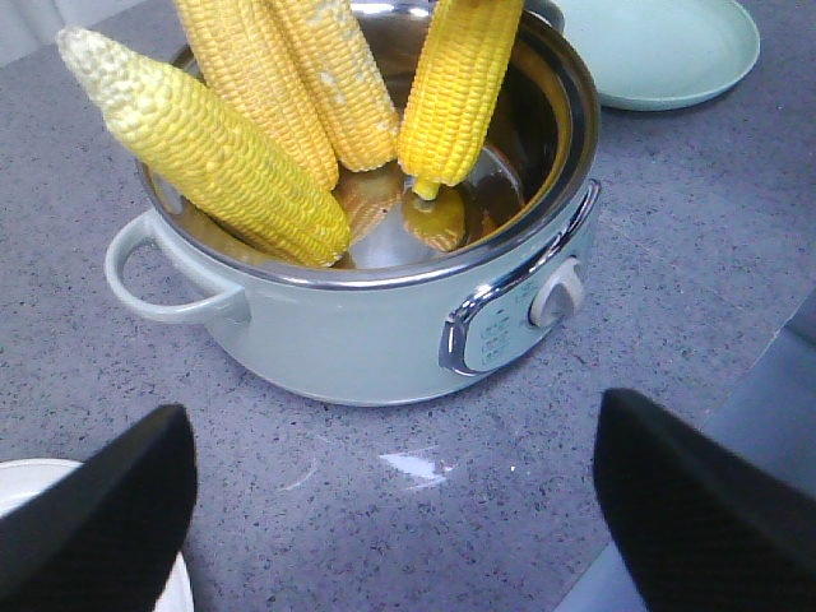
Which direction in the picture, left or right, would the cob travel if it were pushed directly away from the gripper? Answer: Left.
In a left-right flipped copy of this image, is the cob to the left or right of the gripper? Answer: Right.
